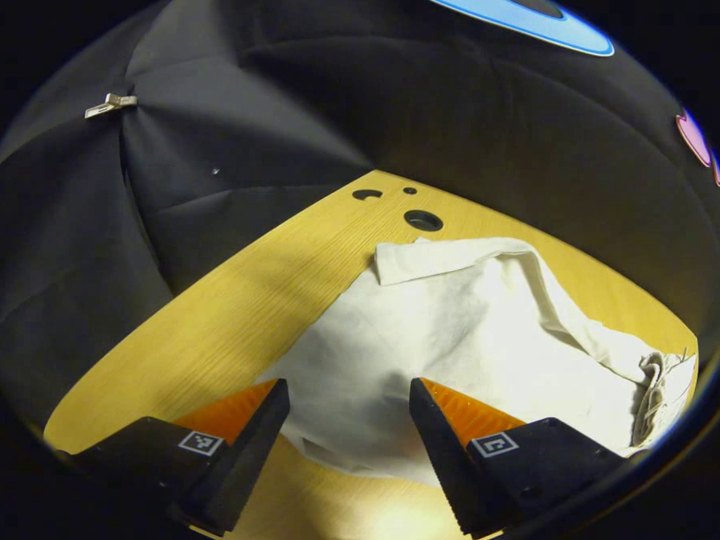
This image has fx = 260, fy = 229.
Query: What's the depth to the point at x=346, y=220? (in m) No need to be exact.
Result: 0.31 m
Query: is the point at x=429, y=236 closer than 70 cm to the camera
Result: yes
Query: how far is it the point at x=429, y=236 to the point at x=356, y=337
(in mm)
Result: 183 mm
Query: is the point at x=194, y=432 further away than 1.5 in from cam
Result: yes
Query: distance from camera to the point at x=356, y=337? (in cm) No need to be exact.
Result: 18 cm
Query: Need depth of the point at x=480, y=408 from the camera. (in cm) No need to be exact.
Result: 10 cm
